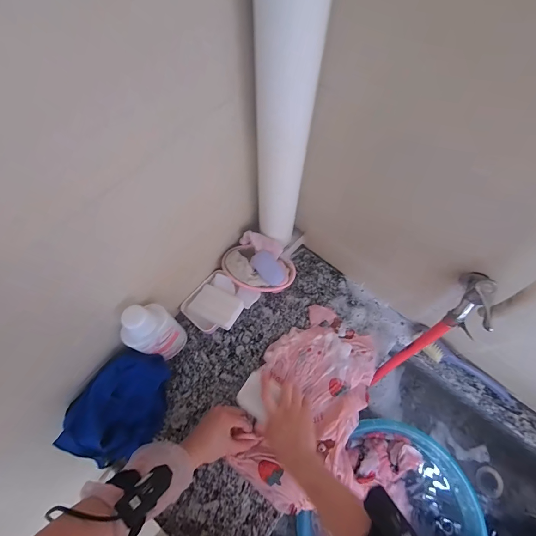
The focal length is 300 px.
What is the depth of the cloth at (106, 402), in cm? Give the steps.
Edges: (154, 355), (100, 468)
Actual size ≈ 22.3 cm
Size in pixels = √((154 − 100)² + (468 − 355)²) = 125 px
Depth = focal length × actual size ÷ size in pixels = 300 × 22.3 ÷ 125 = 53.5 cm
